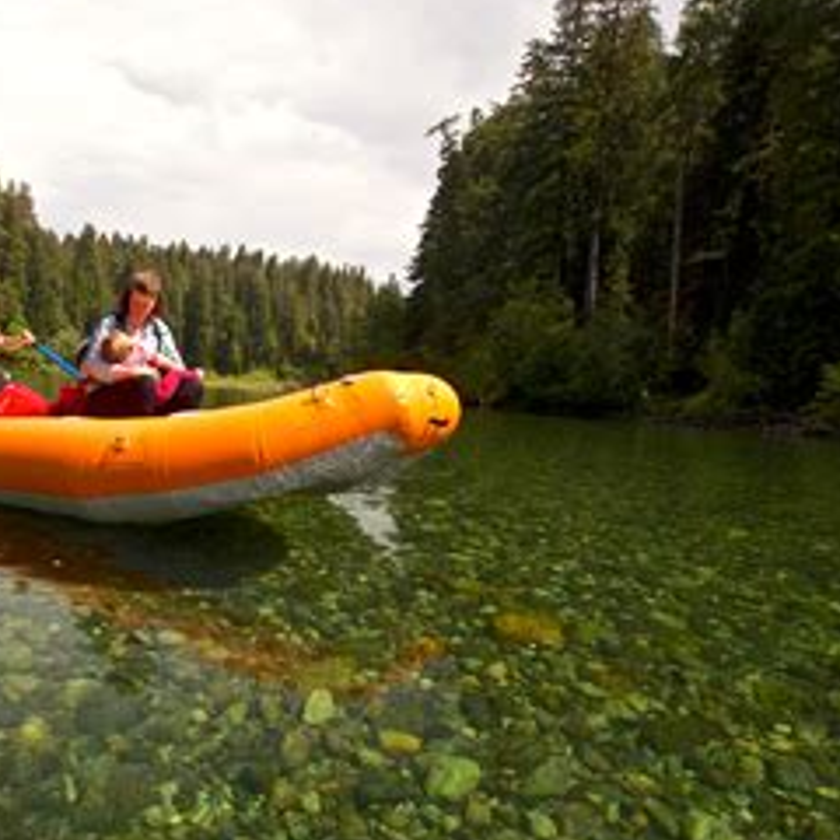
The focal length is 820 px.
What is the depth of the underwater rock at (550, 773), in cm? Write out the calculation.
Edges: (522, 782), (578, 782)
Physical span ≈ 25.2 cm
Span in the image = 578 − 522 = 56 px
Distance = focal length × physical span ÷ span in the image = 820 × 25.2 ÷ 56 = 369.0 cm
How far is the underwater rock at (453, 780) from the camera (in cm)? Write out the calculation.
Edges: (426, 778), (481, 778)
Physical span ≈ 24.6 cm
Span in the image = 481 − 426 = 55 px
Distance = focal length × physical span ÷ span in the image = 820 × 24.6 ÷ 55 = 366.8 cm
